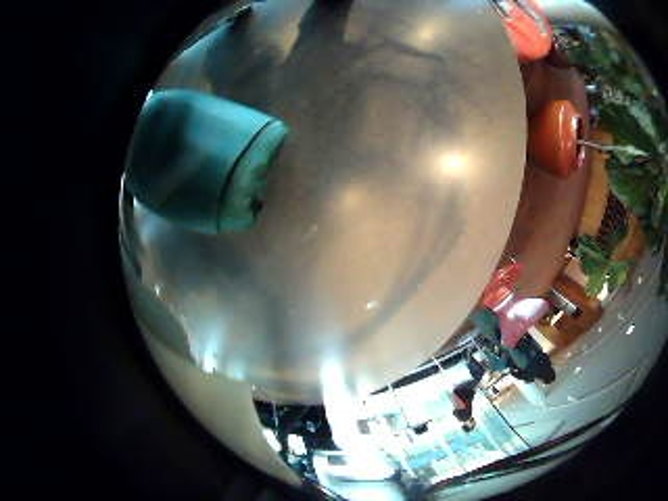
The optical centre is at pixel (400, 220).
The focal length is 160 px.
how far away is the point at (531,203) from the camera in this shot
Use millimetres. 1437 mm
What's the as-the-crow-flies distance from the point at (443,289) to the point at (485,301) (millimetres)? 1238 mm
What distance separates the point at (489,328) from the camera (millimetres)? 1628 mm
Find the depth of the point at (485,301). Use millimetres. 1011 mm
